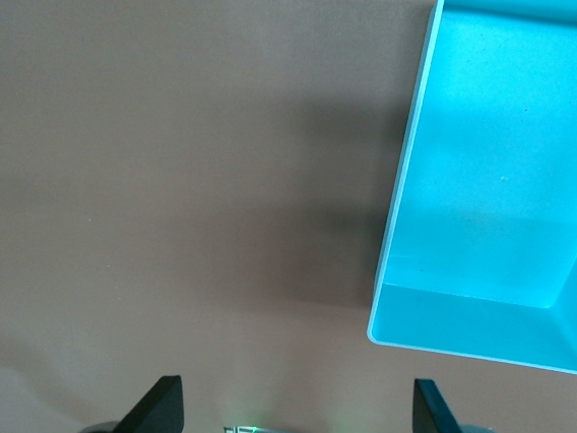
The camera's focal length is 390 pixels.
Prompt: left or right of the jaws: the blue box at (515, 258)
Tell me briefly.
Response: Right for the blue box at (515, 258).

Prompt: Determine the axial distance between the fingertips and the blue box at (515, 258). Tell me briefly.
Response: The blue box at (515, 258) is 293 millimeters ahead.

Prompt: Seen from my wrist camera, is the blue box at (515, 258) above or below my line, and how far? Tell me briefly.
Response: 10 millimeters up in the tool frame.

